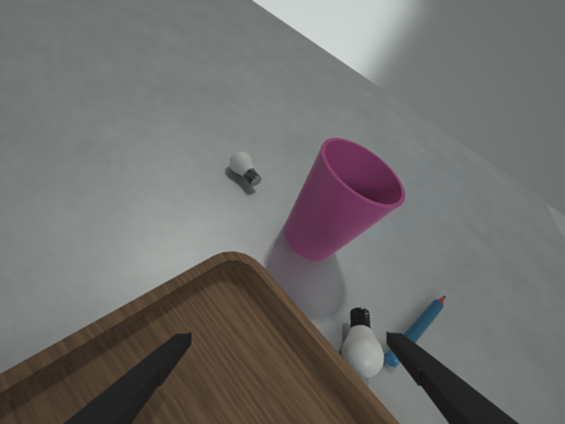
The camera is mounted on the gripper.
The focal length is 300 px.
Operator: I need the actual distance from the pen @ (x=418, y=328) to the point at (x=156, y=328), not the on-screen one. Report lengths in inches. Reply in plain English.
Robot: roughly 7.5 inches
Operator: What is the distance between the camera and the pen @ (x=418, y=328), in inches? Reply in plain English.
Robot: I'd estimate 9.2 inches.
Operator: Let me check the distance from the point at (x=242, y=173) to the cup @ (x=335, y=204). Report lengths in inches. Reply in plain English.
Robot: Estimated: 4.1 inches.
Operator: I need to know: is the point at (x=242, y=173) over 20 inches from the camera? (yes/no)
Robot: No
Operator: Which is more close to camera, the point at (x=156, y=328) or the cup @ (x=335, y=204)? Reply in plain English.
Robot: The point at (x=156, y=328) is nearer.
